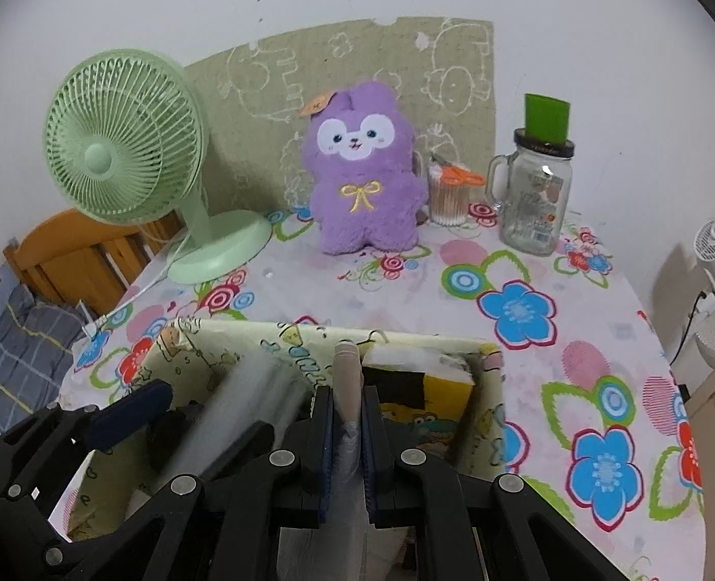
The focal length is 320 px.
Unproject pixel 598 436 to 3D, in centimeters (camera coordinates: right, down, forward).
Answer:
(19.0, 10.7, 17.3)

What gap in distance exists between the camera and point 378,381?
0.431 feet

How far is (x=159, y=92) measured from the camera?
0.207m

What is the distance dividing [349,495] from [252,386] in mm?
77

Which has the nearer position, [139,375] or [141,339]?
[139,375]

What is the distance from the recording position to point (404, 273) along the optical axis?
0.344 m

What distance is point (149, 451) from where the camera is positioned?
13.6 cm

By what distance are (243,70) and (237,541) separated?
507mm

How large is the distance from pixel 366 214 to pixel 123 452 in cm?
31.6

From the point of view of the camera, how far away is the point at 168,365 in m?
0.170

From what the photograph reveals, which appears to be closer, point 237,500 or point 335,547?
point 237,500

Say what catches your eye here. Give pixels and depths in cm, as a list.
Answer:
- floral-clothed desk (603, 335): 24.1 cm
- fan (142, 170): 24.7 cm

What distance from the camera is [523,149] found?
0.933ft

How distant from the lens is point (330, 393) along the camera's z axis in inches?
4.43

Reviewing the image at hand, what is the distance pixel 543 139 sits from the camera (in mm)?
262

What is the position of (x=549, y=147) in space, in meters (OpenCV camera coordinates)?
(0.199, -0.152, 0.258)

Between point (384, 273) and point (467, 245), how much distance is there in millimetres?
114

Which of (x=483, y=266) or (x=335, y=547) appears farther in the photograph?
(x=483, y=266)
